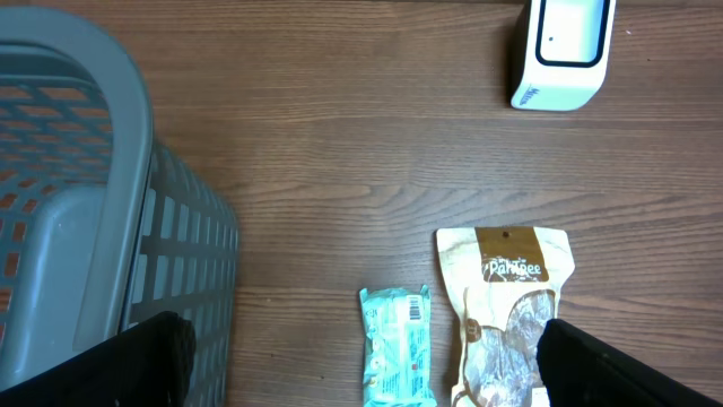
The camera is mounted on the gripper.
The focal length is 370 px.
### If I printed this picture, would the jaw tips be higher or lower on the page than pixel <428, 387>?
Higher

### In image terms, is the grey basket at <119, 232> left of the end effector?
Yes

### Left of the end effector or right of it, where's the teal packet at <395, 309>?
right

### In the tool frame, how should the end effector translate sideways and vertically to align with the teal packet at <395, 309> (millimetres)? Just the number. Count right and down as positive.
35, 201

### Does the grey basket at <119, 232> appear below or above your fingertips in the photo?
Above

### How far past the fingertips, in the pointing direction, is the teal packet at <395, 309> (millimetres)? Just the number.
233

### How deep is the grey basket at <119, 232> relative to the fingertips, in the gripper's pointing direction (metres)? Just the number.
0.060

